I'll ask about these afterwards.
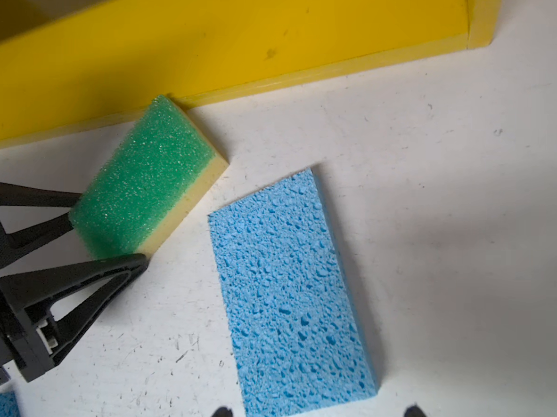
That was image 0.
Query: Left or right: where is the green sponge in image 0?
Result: Left.
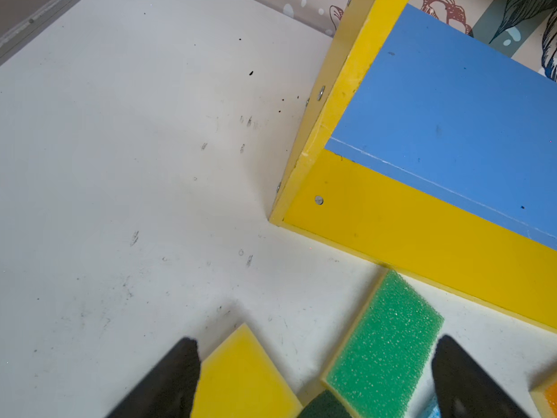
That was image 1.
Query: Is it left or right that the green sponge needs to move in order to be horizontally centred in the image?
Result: Left.
